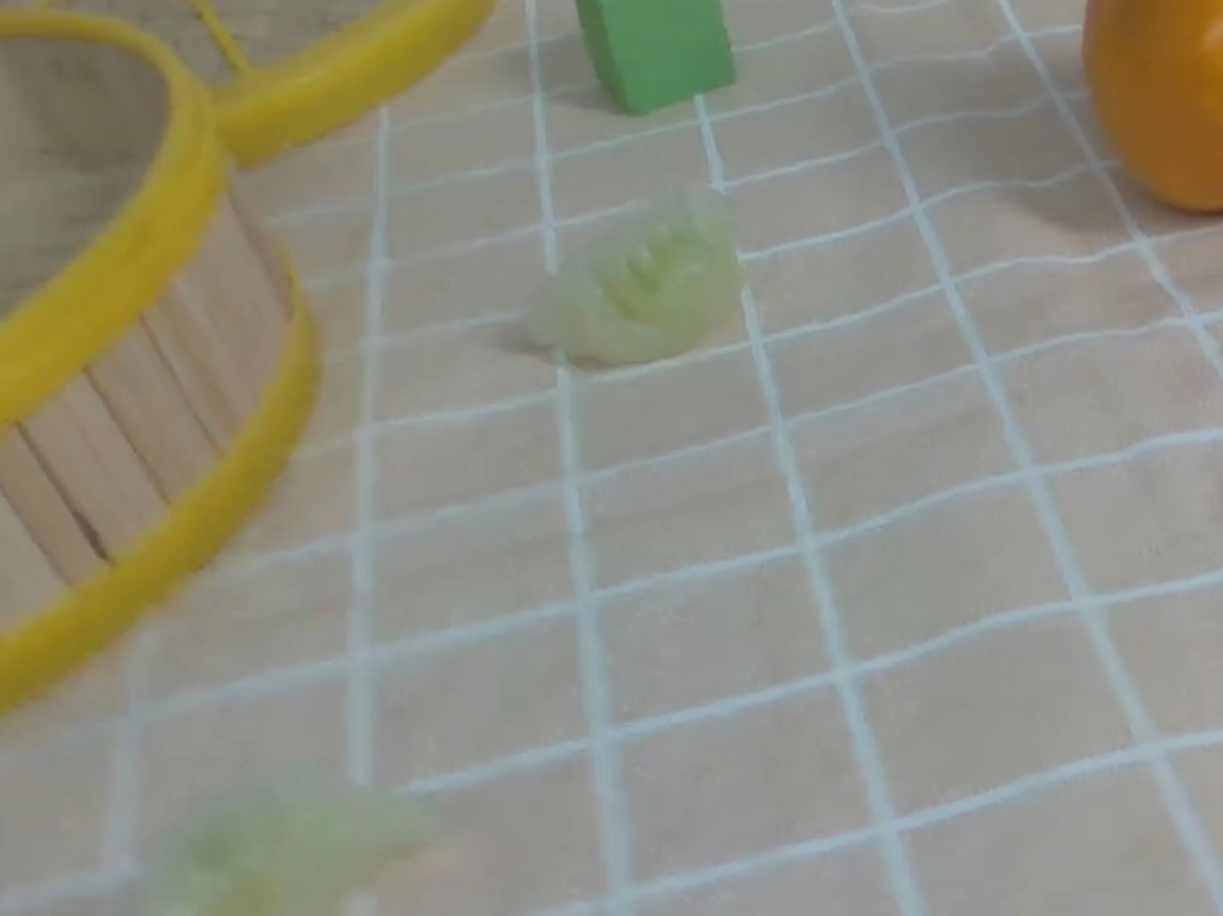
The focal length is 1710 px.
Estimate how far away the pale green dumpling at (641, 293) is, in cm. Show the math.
Physical span ≈ 5.2 cm
Endpoints: (553, 349), (733, 236)
Apparent span = √((733 − 553)² + (349 − 236)²) = 213 px
Depth = focal length × physical span ÷ apparent span = 1710 × 5.2 ÷ 213 = 41.7 cm
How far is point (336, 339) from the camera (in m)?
0.445
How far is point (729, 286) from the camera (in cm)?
41.9
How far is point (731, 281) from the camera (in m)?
0.420
